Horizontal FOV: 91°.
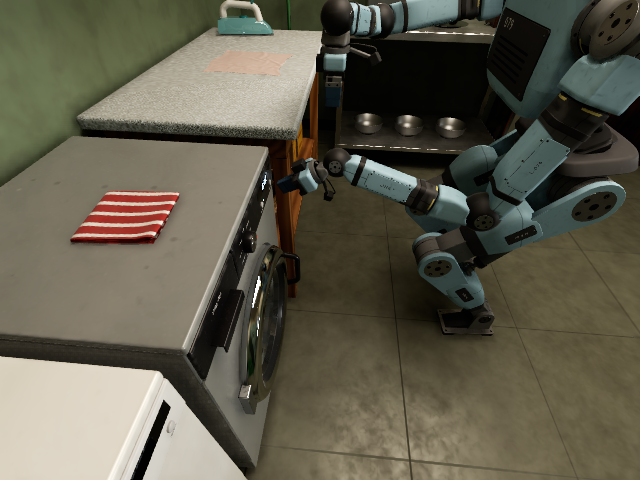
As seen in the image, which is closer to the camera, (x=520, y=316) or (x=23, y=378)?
(x=23, y=378)

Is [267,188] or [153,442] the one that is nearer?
[153,442]

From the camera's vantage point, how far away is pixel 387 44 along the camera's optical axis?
91.64 inches

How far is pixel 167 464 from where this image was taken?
46.7 cm

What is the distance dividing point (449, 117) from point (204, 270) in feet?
8.63

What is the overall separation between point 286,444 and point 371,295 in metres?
0.73

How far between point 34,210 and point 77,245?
17.7 centimetres

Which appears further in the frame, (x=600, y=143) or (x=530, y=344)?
(x=530, y=344)

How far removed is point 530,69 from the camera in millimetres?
721

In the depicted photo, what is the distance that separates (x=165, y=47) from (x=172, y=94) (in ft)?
1.63

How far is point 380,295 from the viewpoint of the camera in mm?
1549

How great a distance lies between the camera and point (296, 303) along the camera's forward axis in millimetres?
1509

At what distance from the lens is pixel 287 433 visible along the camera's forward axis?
3.666 feet

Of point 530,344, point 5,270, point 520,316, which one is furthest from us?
point 520,316

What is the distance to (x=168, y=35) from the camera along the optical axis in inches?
54.36

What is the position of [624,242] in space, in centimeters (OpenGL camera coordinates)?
(179.2, -1.5, -184.5)

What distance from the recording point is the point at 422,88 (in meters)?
2.52

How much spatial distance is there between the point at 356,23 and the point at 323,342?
3.769ft

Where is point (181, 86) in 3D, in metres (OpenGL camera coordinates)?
(-0.490, 0.543, -1.110)

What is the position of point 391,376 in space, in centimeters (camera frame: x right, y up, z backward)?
(28.9, -55.2, -126.7)

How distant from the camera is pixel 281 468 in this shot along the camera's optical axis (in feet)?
3.43

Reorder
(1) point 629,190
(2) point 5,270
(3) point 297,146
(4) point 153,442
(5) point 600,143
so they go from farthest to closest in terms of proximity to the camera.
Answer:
(1) point 629,190
(3) point 297,146
(5) point 600,143
(2) point 5,270
(4) point 153,442

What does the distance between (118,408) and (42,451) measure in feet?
0.26
